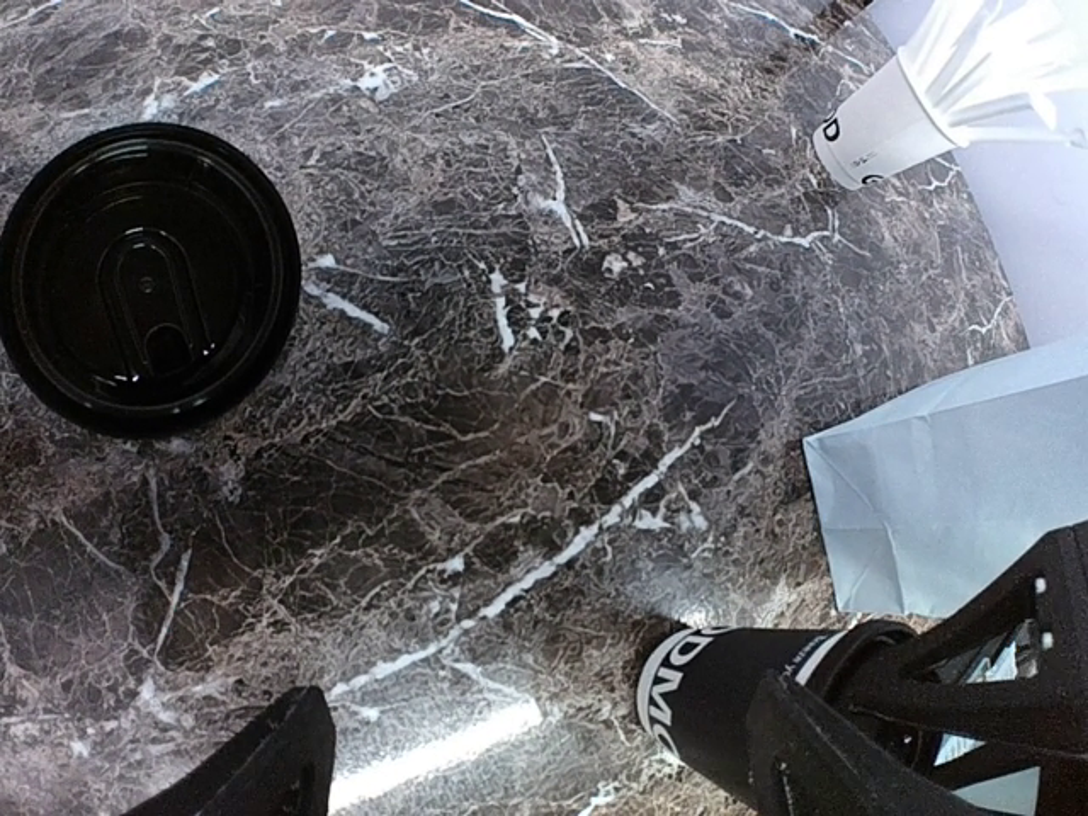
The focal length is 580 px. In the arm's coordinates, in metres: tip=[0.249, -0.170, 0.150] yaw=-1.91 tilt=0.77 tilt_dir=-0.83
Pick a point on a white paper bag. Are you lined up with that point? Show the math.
White paper bag: at (942, 483)
Going straight down, the gripper lands at: (396, 626)
Gap right in the picture ≈ 0.237 m
Gap up in the picture ≈ 0.050 m
Picture right, in the arm's axes = (cos(yaw), sin(yaw)) = (cos(-1.91), sin(-1.91)) = (-0.333, -0.943)
Picture up, in the arm's axes = (-sin(yaw), cos(yaw)) = (0.943, -0.333)
Move = gap right · picture right + gap up · picture up = 0.237 · (-0.333, -0.943) + 0.050 · (0.943, -0.333) = (-0.032, -0.240) m
Goal = tip + move = (0.249, -0.170) + (-0.032, -0.240) = (0.217, -0.410) m
Distance to move = √((-0.032)² + (-0.240)²) = 0.242 m
Lined up (within 0.02 m)? 0.242 ≥ 0.02, so no
